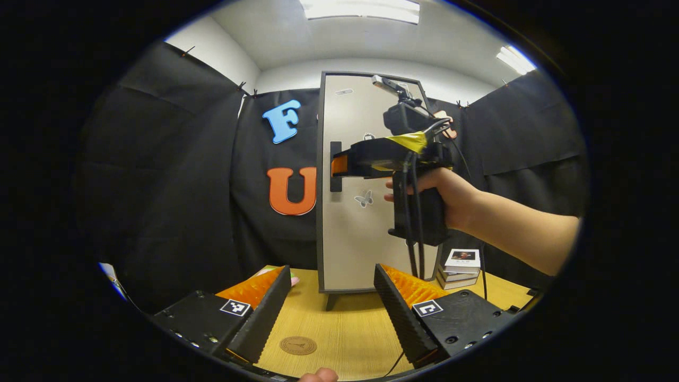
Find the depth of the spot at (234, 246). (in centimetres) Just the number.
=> 82.2
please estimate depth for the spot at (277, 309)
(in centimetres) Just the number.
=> 9.2
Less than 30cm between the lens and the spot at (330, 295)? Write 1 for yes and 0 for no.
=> 0
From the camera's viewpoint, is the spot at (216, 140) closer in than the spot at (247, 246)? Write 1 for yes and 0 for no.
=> 1
